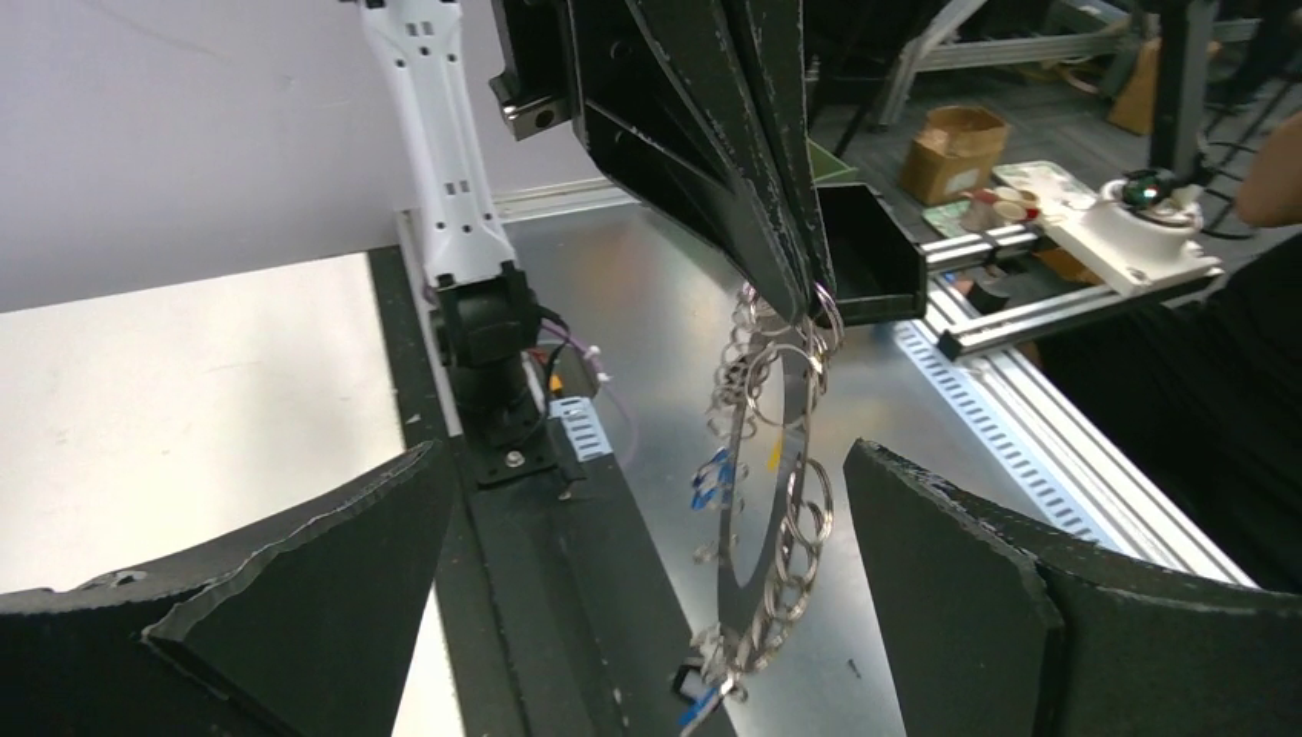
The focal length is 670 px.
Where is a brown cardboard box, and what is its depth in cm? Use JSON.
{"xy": [955, 149], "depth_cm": 225.0}
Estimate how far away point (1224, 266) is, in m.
0.87
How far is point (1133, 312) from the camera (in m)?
0.81
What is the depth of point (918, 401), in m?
0.66
